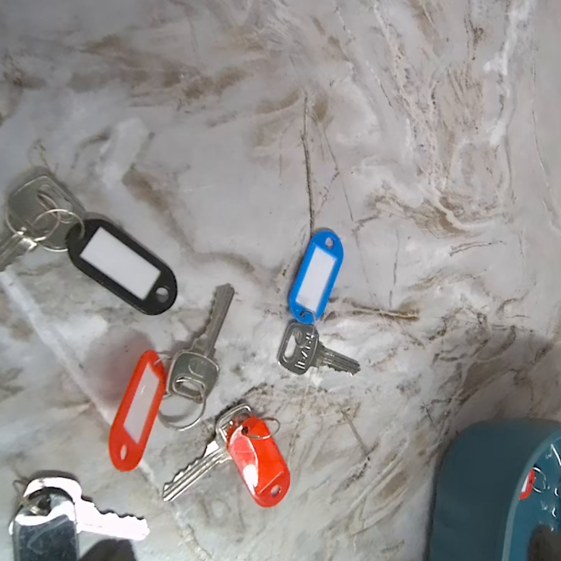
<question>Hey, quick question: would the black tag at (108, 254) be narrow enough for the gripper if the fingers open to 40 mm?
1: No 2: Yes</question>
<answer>2</answer>
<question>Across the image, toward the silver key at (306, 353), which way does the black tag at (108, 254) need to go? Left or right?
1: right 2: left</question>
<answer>1</answer>
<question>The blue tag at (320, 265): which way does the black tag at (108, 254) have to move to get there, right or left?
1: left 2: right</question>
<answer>2</answer>
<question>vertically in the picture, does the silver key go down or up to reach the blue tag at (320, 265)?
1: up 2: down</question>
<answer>1</answer>
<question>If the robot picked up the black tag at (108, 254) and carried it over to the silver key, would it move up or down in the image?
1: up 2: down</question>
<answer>2</answer>
